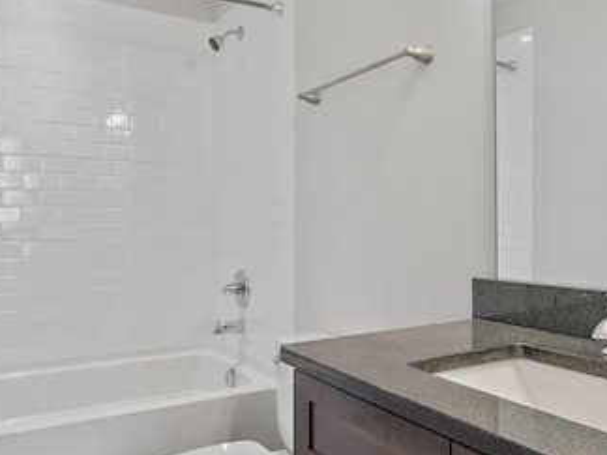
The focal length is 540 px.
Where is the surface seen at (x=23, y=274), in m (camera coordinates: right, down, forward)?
(-1.36, 0.23, 2.66)

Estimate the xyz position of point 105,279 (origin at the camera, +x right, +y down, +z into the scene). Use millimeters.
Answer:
(-1032, 276, 2865)

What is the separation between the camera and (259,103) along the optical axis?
2614 millimetres

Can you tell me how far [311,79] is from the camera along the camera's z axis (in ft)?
7.15

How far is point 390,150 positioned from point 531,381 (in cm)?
92

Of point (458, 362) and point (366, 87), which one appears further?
point (366, 87)

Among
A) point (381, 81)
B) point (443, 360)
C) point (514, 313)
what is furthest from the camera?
point (381, 81)

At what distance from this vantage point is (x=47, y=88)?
2719mm

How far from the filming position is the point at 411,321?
1674mm

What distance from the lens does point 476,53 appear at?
57.1 inches

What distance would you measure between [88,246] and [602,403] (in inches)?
98.7

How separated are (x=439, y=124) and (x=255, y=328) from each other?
1.46 m

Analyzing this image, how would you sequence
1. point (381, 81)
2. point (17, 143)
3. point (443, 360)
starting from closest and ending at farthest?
1. point (443, 360)
2. point (381, 81)
3. point (17, 143)

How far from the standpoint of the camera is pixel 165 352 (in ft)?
9.62

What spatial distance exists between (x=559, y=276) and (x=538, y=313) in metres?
0.10

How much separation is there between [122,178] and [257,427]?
1.48m

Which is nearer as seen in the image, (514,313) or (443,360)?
(443,360)

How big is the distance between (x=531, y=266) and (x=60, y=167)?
232cm

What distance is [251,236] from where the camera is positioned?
8.87ft

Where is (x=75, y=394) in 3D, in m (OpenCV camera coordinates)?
(-1.10, 0.81, 2.66)

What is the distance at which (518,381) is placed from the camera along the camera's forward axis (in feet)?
3.46

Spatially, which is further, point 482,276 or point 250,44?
point 250,44

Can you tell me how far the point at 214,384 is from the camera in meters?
2.85
